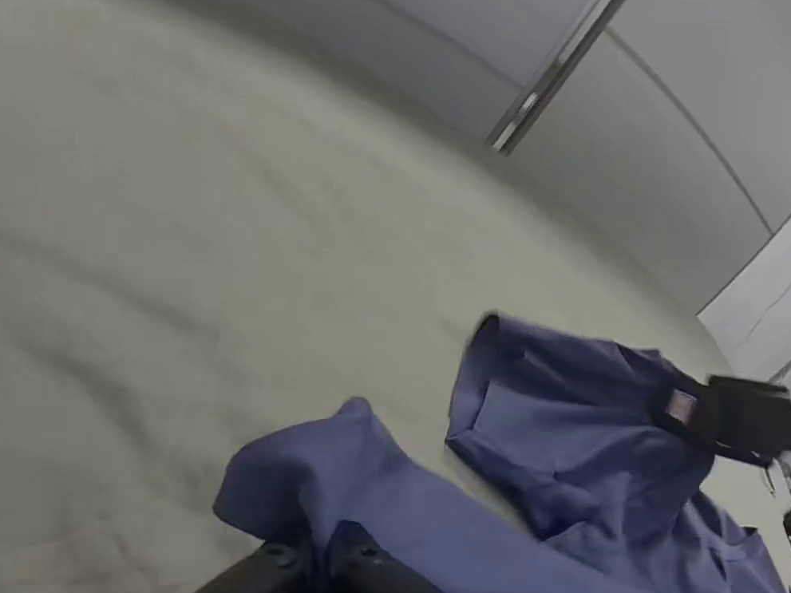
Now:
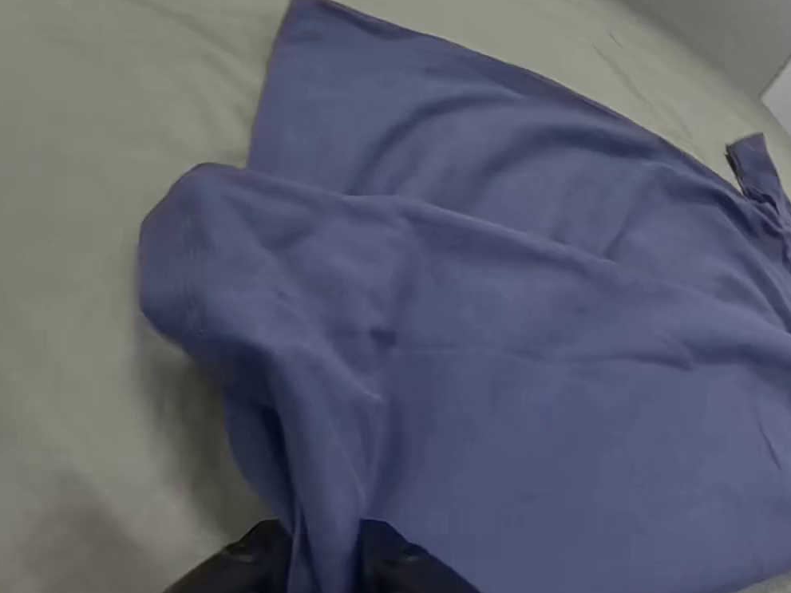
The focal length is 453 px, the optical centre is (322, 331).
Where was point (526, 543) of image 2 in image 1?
out of view
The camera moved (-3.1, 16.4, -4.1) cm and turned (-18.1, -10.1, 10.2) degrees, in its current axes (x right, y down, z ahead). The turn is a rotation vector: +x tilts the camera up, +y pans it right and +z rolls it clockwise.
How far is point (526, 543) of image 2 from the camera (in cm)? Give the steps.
Same point in image 1: out of view, so can't triangulate
Depth by eye ≈ 14.5 cm
